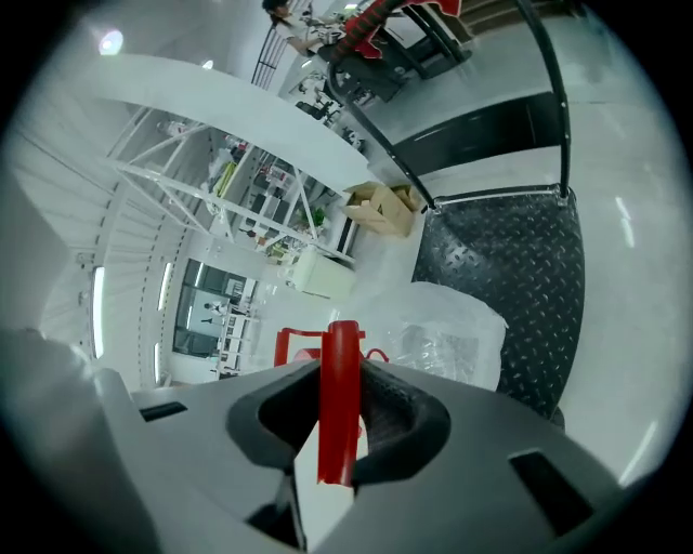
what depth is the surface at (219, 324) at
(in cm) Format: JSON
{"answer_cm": 507.7}

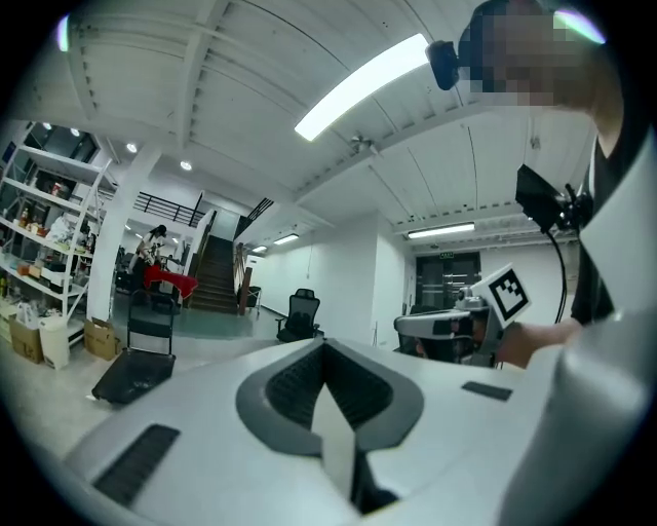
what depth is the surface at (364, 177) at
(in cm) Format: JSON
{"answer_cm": 207.7}

